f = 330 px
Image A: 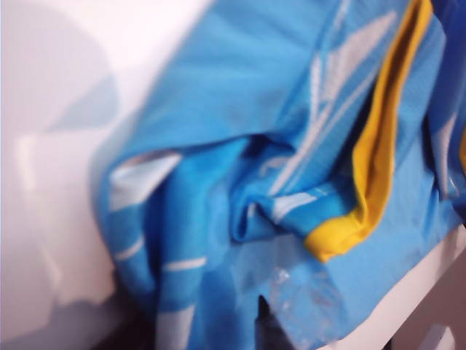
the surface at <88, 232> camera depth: 9.3 centimetres.
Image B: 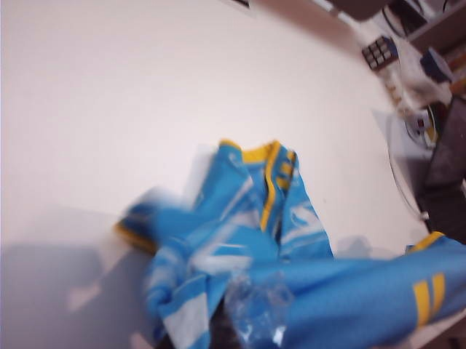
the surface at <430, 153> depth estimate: 89.5 centimetres.
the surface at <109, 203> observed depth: 28.6 centimetres.
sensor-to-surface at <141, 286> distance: 27.8 centimetres.
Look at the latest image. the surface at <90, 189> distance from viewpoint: 28.1 centimetres.
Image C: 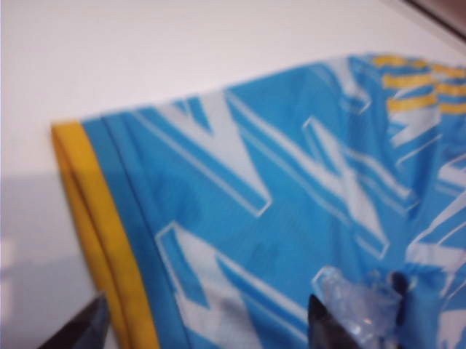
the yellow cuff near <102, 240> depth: 14.0 centimetres.
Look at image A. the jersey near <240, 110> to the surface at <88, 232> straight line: 5.6 centimetres.
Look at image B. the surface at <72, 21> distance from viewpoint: 33.0 centimetres.
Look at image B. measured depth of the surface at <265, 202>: 38.8 centimetres.
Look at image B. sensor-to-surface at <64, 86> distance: 29.9 centimetres.
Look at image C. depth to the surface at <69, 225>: 13.6 centimetres.
